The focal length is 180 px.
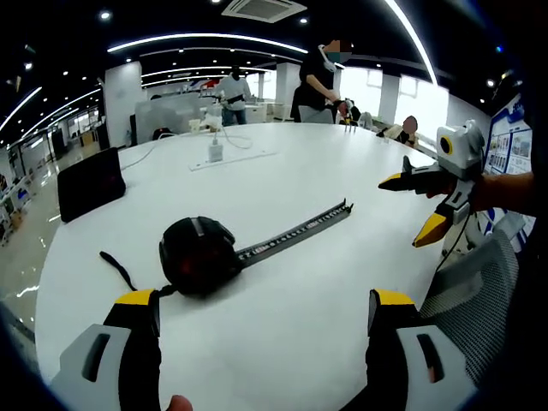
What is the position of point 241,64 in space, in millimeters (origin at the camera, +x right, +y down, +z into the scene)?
(-1050, -5414, 5156)

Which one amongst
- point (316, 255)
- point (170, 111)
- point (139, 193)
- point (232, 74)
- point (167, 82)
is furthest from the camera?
point (167, 82)

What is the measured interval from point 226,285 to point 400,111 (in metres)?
5.840

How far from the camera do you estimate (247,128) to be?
1.027 metres

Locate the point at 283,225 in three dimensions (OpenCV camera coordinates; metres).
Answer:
(0.024, 0.029, 0.314)

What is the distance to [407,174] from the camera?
21.7 cm

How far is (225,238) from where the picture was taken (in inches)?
7.19

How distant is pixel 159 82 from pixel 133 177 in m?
6.606

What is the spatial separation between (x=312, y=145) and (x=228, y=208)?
0.581 meters

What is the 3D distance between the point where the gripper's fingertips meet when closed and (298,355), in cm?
10.2

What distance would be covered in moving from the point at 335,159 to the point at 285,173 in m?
0.264

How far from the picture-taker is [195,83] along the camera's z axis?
16.188 feet

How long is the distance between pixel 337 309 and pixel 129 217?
0.412 m

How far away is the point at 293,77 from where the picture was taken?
5.132 metres

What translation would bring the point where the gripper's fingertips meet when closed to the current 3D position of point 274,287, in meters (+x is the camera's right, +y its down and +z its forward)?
(0.002, 0.041, 0.099)

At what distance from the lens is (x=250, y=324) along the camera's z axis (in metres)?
0.172

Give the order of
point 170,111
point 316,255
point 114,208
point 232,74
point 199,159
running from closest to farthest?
point 316,255, point 114,208, point 199,159, point 170,111, point 232,74

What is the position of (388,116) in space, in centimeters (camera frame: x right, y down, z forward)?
(352.5, -274.3, 403.3)

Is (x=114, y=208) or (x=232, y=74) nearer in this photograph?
(x=114, y=208)

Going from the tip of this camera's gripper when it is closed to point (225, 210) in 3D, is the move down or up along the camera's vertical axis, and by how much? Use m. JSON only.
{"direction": "up", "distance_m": 0.056}

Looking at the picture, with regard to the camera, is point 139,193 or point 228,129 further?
point 228,129

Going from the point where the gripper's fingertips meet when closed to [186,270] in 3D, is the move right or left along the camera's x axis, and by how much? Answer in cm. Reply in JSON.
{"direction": "left", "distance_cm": 8.6}

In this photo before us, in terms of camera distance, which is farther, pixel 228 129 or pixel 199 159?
pixel 228 129

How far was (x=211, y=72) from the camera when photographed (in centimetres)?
491.2

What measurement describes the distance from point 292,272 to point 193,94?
1.234m

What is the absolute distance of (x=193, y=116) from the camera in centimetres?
100.5

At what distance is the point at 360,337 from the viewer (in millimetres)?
152
